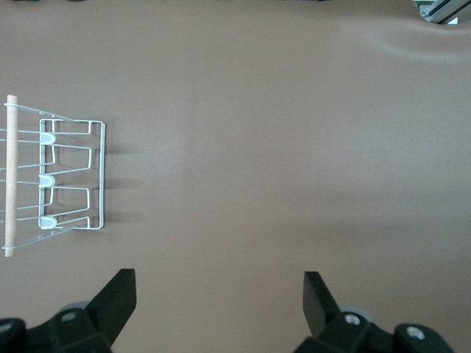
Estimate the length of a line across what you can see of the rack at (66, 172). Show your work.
Physical size ≈ 18.2 cm
Edge pixels: (5, 176), (104, 176)
Size in pixels = 104 - 5 = 99 px
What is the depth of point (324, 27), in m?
0.590
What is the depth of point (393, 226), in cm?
60.6
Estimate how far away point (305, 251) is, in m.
0.609
